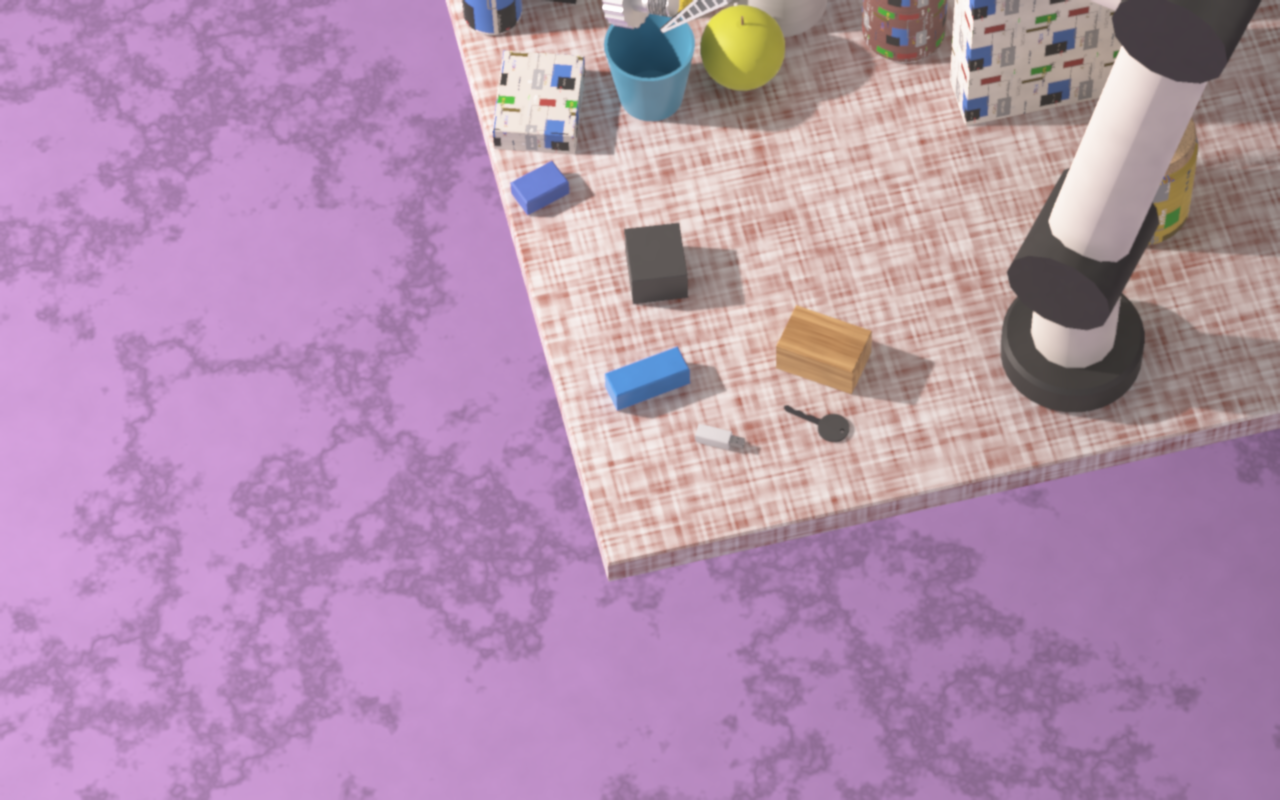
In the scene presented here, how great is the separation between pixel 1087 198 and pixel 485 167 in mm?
1464

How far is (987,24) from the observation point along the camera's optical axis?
142.29 inches

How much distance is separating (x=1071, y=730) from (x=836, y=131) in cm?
86.7

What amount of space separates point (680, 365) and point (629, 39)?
0.326 meters

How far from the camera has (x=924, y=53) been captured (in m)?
3.764

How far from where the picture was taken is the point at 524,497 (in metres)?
4.492

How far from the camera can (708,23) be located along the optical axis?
373.6 cm

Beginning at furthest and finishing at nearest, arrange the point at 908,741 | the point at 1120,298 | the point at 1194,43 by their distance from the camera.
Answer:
1. the point at 908,741
2. the point at 1120,298
3. the point at 1194,43

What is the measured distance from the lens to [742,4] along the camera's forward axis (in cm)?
378.0

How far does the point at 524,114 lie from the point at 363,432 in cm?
88.8

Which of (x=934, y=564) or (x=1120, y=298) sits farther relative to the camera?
(x=934, y=564)

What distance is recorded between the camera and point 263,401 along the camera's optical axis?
4562 mm

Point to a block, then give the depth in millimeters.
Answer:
(823, 349), 3577 millimeters

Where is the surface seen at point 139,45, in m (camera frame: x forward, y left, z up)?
(4.813, 0.564, 0.400)

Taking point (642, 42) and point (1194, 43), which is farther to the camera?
point (642, 42)

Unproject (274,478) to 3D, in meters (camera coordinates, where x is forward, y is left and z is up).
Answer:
(4.512, 0.386, -0.083)

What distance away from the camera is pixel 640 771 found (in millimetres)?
4320

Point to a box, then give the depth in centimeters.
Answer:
[539,102], 372.6 centimeters

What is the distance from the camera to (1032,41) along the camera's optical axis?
143.74 inches
